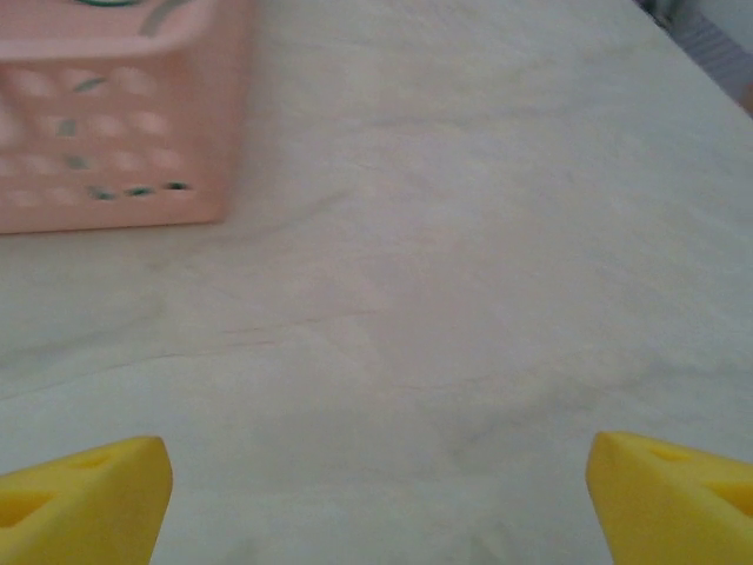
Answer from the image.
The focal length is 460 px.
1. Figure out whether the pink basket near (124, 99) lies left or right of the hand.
Left
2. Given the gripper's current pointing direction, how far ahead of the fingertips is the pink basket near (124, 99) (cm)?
Roughly 8.5 cm
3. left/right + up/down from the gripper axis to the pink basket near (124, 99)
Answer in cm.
Left 7.9 cm, then up 6.1 cm
